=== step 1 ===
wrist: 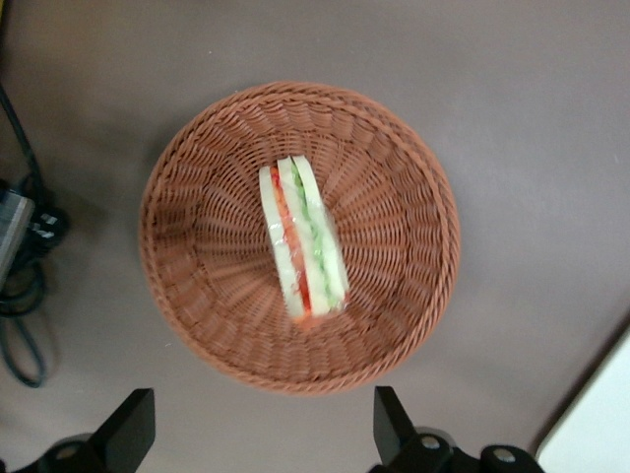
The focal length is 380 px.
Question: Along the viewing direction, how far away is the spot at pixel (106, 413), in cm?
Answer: 47cm

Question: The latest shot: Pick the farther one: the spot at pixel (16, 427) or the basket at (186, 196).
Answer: the spot at pixel (16, 427)

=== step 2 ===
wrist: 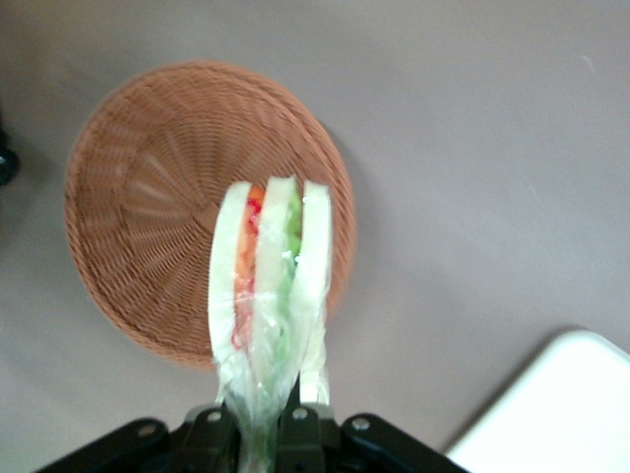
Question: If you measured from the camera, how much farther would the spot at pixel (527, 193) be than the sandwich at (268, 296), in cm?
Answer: 21cm

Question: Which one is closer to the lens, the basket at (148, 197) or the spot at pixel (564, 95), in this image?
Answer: the spot at pixel (564, 95)

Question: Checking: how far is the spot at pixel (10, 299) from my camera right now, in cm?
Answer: 48cm

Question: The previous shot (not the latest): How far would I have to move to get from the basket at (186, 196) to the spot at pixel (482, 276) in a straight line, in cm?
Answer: 31cm

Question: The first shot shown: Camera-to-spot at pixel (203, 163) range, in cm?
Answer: 36cm

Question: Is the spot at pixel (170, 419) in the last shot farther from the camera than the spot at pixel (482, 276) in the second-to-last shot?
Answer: yes

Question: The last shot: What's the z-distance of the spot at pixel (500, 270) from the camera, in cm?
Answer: 38cm

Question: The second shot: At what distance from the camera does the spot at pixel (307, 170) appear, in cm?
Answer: 37cm

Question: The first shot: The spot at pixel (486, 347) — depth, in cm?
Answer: 42cm

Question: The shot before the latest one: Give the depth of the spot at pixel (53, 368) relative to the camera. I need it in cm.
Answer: 45cm

